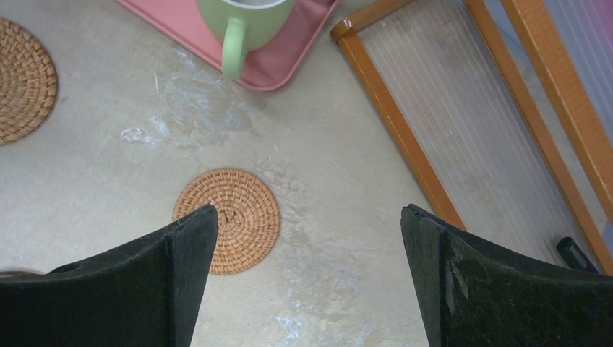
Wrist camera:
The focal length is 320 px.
Given a maximum fingertip travel of 3 in, is the woven coaster near column 228, row 188 within reach of the gripper? (Y/N) -> N
right or left: which way should the green cup be moved, in this photo, to come into line with the gripper? -> Right
Determine whether the gripper fingers lie to the left or right of the pink tray near column 173, row 14 in image coordinates. -> Right
To head to the green cup, should the woven coaster near column 228, row 188 move down or up in the image? -> Up
In the frame, which way do you look from the pink tray near column 173, row 14 to find the woven coaster near column 228, row 188: down or up? -> Down
